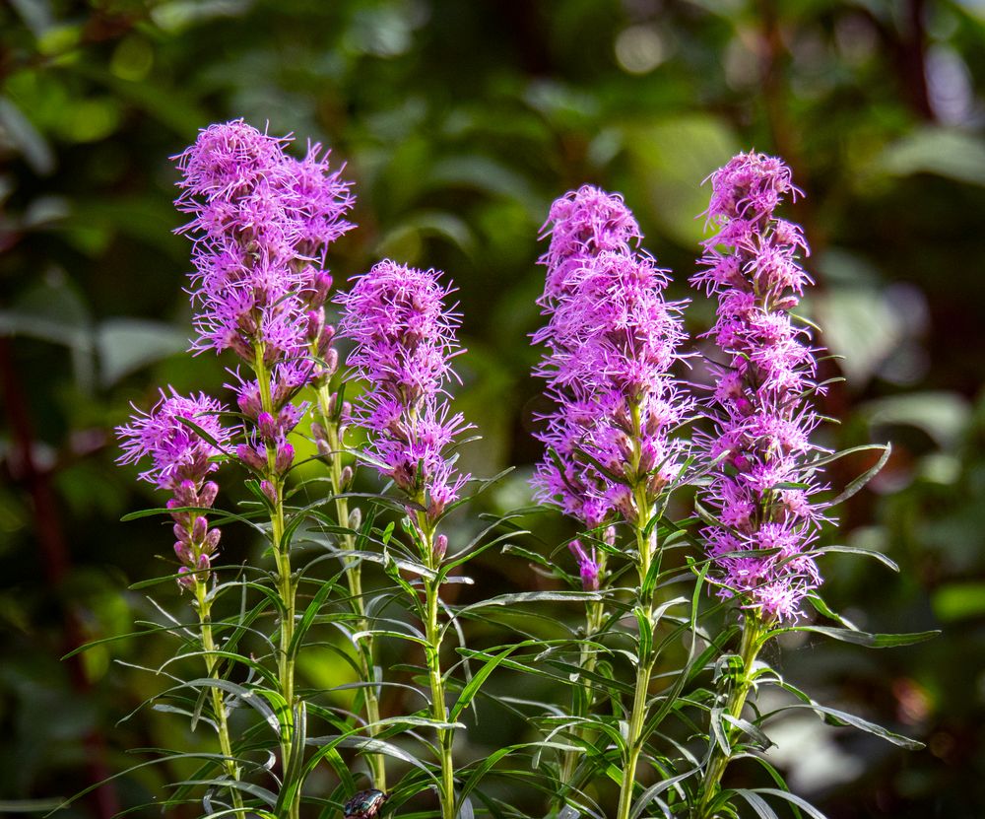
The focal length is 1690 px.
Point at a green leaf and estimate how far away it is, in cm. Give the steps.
Position in the image: (867, 636)
Opposite edges: (776, 630), (936, 636)
Apparent size = sqrt((936 - 776)^2 + (636 - 630)^2) = 160 px
Physical size: about 5.1 cm
Distance from the camera = focal length * physical size / apparent size = 1690 * 5.1 / 160 = 53.9 cm
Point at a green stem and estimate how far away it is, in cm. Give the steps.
Position in the image: (354, 588)
Opposite edges: (324, 384), (383, 789)
Apparent size = sqrt((383 - 324)^2 + (789 - 384)^2) = 409 px
Physical size: about 14.5 cm
Distance from the camera = focal length * physical size / apparent size = 1690 * 14.5 / 409 = 59.9 cm
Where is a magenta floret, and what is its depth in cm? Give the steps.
Position in the image: (758, 394)
Opposite edges: (751, 154), (770, 615)
Apparent size = sqrt((770 - 751)^2 + (615 - 154)^2) = 461 px
Physical size: about 15.3 cm
Distance from the camera = focal length * physical size / apparent size = 1690 * 15.3 / 461 = 56.1 cm
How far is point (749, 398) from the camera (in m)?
0.560
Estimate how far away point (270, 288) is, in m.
0.539
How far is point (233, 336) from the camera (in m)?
0.551
